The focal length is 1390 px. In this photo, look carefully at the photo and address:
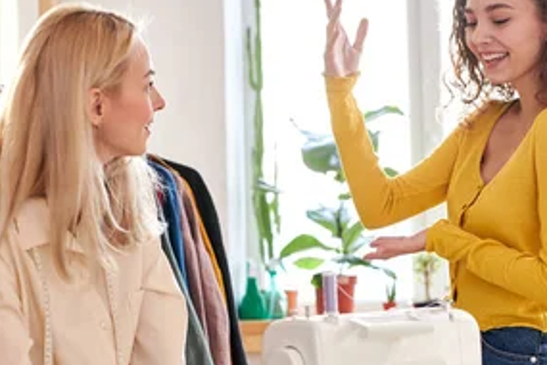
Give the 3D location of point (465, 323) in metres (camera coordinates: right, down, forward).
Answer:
(0.27, 0.20, 1.97)

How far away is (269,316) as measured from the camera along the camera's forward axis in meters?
4.55

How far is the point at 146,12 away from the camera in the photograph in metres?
4.58

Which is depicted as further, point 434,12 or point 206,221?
point 434,12

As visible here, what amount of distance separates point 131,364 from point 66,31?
1.79 ft

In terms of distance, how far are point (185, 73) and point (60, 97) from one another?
2386 millimetres

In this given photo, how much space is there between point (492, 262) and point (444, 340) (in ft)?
1.55

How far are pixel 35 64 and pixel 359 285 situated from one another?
2738 millimetres

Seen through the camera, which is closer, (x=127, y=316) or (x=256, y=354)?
(x=127, y=316)

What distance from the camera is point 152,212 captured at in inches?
91.6

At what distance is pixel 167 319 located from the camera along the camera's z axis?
2.25 meters

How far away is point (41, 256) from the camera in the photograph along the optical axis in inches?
83.1

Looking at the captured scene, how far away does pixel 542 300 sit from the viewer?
2.34 m

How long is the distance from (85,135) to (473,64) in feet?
2.93

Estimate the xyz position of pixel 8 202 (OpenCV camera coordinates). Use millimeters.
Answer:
(-403, 31, 2116)

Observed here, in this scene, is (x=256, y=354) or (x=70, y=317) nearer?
(x=70, y=317)

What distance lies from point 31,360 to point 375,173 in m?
0.97

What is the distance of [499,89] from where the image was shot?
2.74 m

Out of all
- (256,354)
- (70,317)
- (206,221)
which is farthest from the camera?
(256,354)

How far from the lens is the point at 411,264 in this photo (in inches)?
189

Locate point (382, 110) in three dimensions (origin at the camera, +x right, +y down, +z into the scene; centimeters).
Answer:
(37, -24, 470)

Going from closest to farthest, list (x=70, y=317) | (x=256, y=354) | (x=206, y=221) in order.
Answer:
(x=70, y=317)
(x=206, y=221)
(x=256, y=354)

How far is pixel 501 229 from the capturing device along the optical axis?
8.10 ft
